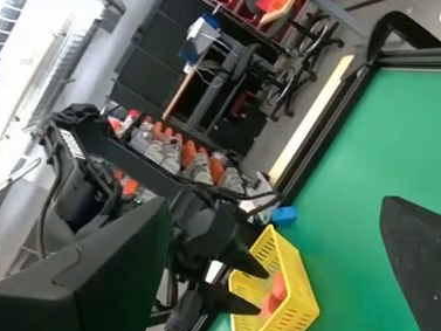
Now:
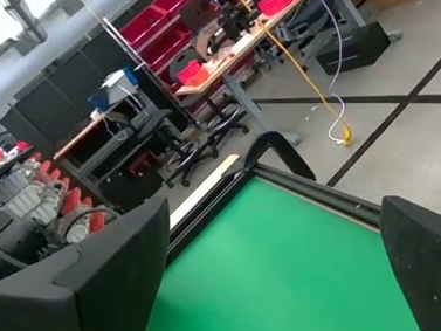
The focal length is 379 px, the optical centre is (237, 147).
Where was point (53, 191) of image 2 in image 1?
[170, 146]
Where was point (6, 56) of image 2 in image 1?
[97, 37]
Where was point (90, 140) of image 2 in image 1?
[190, 94]
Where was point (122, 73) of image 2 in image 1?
[202, 20]
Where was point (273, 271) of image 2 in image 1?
[436, 159]
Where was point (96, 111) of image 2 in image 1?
[188, 65]
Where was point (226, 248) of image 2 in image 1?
[367, 149]
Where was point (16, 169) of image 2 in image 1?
[135, 133]
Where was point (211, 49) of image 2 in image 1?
out of view
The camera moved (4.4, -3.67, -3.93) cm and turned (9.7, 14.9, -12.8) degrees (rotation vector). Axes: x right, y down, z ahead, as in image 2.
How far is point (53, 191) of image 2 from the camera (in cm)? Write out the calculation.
Match in image 1: (170, 146)
Lens distortion: small
Corrected for the turn = (170, 146) rotated by (-9.7, -14.9, 12.8) degrees = (55, 185)
Disparity in y = 185 - 191 = -6 px, too small to triangulate
Estimated depth ~ 260.2 cm
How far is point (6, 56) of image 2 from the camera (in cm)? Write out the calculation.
Match in image 1: (97, 37)
Lens distortion: small
Corrected for the turn = (97, 37) rotated by (-9.7, -14.9, 12.8) degrees = (5, 52)
Disparity in y = 52 - 56 = -4 px, too small to triangulate
Estimated depth ~ 411.7 cm
